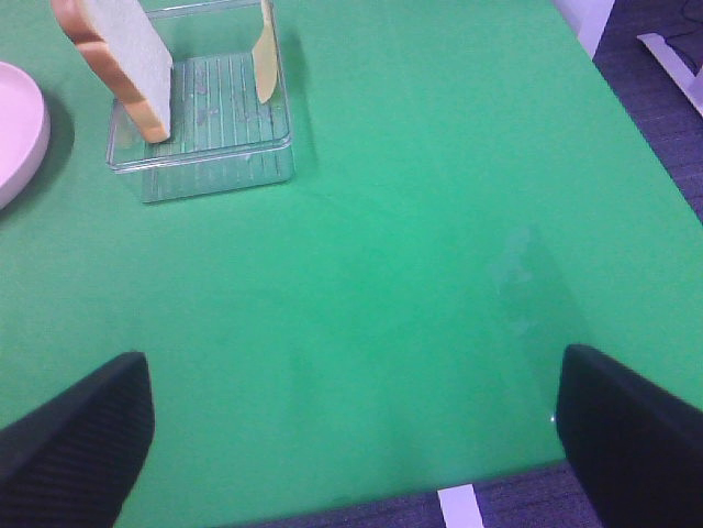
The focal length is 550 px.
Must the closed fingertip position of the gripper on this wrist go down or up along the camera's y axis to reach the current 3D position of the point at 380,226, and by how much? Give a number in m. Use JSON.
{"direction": "up", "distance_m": 0.045}

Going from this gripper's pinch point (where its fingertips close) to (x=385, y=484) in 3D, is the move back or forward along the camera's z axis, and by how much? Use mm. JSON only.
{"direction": "forward", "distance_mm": 181}

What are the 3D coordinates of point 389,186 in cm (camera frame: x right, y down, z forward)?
(2.9, -4.5, 42.4)

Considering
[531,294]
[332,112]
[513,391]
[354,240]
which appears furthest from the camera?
[332,112]

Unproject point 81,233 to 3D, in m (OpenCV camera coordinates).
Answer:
(-0.201, -0.008, 0.412)

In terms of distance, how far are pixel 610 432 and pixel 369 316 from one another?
26.2 centimetres

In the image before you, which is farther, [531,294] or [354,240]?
[354,240]

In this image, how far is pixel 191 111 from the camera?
1.585ft

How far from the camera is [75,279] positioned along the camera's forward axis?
389 mm

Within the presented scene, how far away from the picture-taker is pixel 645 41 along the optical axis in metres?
1.699

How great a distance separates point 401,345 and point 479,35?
329mm

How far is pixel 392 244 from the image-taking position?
393 mm

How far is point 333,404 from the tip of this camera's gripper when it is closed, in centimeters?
21.8

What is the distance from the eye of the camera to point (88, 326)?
368 mm

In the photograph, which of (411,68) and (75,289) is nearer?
(75,289)

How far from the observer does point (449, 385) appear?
1.088 feet

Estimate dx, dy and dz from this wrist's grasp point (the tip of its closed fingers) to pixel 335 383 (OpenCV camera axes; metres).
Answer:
(-0.010, 0.053, 0.215)

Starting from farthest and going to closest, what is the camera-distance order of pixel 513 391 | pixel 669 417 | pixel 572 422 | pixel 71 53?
pixel 71 53 > pixel 513 391 > pixel 572 422 > pixel 669 417

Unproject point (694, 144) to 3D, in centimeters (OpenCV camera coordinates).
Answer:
(90.0, -26.3, 145.6)

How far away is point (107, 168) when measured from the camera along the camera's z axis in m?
0.449

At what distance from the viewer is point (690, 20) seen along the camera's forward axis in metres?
1.766

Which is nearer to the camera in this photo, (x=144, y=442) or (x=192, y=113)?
(x=144, y=442)

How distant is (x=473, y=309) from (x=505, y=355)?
0.036 meters

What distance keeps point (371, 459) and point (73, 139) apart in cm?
36.3

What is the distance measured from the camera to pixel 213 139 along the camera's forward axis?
0.462m

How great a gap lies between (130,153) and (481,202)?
27.1 cm

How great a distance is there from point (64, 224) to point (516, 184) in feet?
1.126
